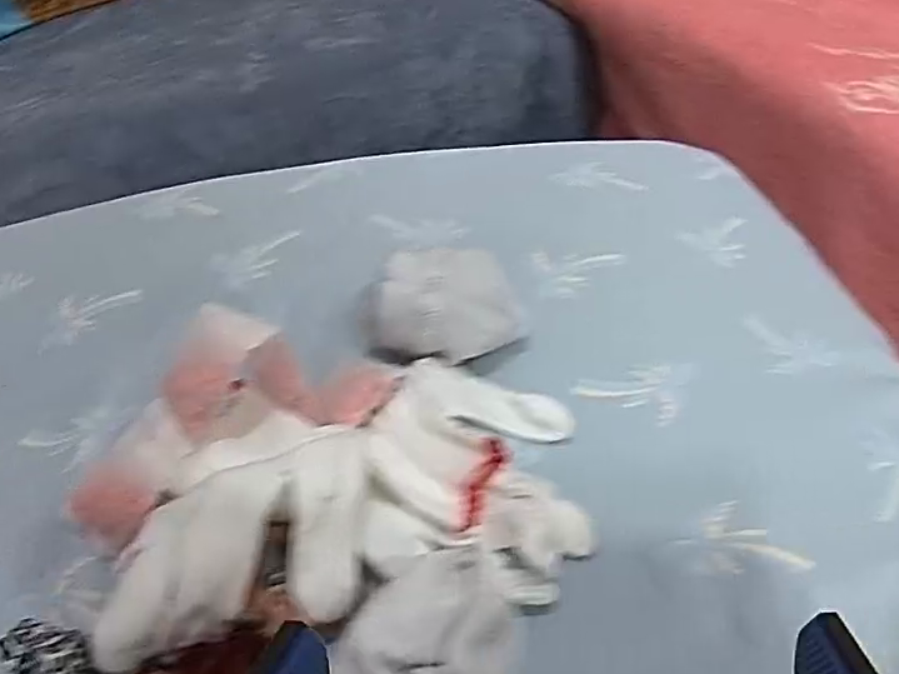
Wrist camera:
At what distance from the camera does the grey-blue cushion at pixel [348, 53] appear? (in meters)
0.590 m

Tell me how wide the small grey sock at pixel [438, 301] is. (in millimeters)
60 mm

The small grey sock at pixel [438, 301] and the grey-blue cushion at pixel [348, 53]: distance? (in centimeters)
42.6 cm

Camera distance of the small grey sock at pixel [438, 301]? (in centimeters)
29.3 cm

